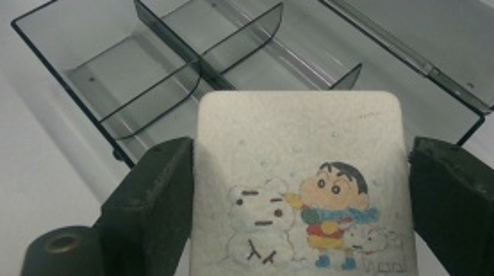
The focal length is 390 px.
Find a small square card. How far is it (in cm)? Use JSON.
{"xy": [302, 235], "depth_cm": 9.0}
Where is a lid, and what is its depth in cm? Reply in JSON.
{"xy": [459, 36], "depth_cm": 24.3}
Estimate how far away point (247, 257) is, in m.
0.089
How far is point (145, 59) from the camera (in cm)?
22.7
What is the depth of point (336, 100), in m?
0.099
